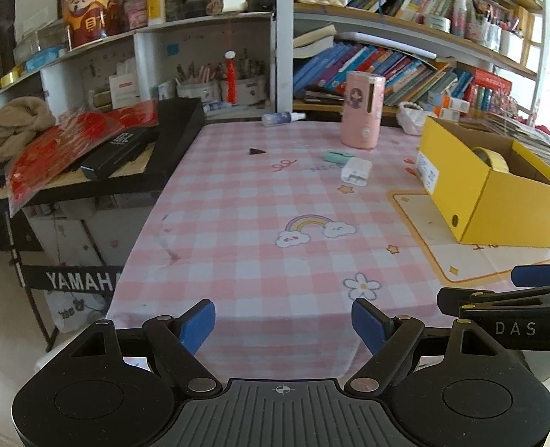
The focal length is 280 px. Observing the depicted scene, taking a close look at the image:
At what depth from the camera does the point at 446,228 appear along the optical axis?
34.8 centimetres

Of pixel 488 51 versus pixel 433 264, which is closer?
pixel 433 264

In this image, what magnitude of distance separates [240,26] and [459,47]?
730mm

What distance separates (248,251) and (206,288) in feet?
0.219

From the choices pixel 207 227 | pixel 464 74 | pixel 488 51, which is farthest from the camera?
pixel 464 74

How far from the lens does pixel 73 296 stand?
2.996 ft

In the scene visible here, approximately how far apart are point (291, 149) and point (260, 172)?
11.8 centimetres

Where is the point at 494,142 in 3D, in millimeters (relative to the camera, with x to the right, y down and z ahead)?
(436, -169, 412)

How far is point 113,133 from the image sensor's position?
0.533m

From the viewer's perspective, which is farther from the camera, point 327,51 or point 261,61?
point 261,61

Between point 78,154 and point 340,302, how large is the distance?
60.8cm

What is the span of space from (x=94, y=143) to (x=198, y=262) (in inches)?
17.96

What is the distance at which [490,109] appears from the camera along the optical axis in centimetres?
71.1

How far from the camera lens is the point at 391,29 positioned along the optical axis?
2.048 feet

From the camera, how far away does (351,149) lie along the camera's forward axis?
55.4 cm

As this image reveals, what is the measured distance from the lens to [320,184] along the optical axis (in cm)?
43.6

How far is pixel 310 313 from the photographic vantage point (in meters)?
0.248

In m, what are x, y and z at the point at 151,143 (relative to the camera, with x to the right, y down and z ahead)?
(-0.268, -0.175, 0.543)

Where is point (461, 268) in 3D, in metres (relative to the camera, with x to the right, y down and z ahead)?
(0.231, 0.054, 0.285)

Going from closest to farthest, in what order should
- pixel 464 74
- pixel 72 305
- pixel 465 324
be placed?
1. pixel 465 324
2. pixel 464 74
3. pixel 72 305

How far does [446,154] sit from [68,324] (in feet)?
4.689

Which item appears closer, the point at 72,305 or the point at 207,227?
the point at 207,227

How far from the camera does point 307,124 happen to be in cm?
68.2
